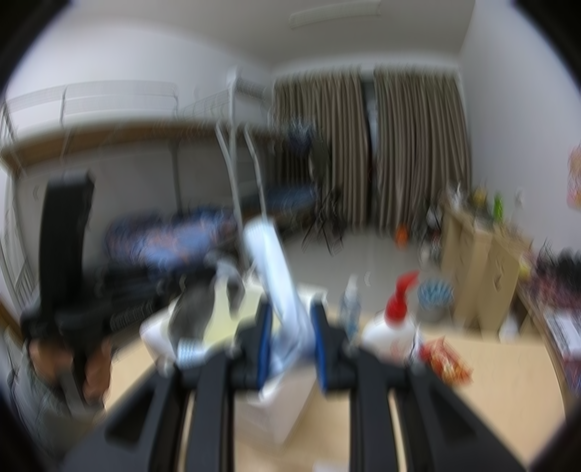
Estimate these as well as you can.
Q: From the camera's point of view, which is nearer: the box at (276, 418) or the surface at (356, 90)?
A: The box at (276, 418)
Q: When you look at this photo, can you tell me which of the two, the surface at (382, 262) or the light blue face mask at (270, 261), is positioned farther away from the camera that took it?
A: The surface at (382, 262)
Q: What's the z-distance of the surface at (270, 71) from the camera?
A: 10.8 feet
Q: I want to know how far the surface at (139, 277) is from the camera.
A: 0.6 feet
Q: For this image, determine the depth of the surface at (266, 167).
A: 12.2 feet
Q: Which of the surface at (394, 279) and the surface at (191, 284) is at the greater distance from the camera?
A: The surface at (394, 279)
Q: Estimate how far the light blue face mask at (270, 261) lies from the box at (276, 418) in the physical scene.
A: 0.5 feet
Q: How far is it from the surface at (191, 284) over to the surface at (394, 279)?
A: 7.0 feet
